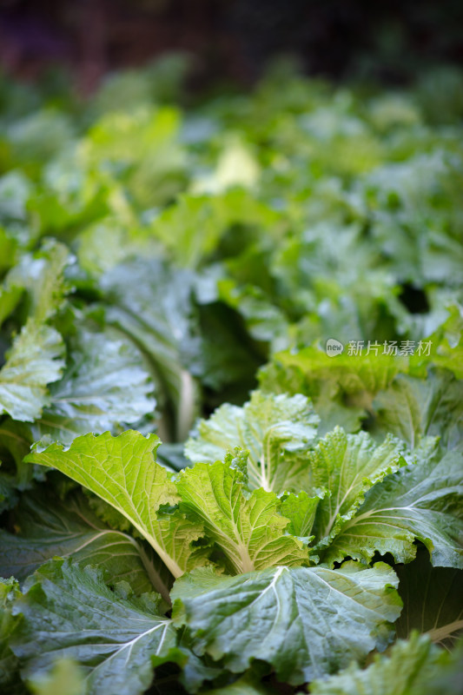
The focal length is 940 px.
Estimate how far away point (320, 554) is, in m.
0.844
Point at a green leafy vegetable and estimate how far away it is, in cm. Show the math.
Location: (290, 616)
Edge pixels: (174, 618), (398, 614)
Size in the image = √((398 − 174)² + (618 − 614)²) = 224 px
Actual size ≈ 18.0 cm
Depth = focal length × actual size / size in the image = 940 × 18.0 / 224 = 75.5 cm
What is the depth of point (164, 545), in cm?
84.1
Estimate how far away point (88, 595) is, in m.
0.795
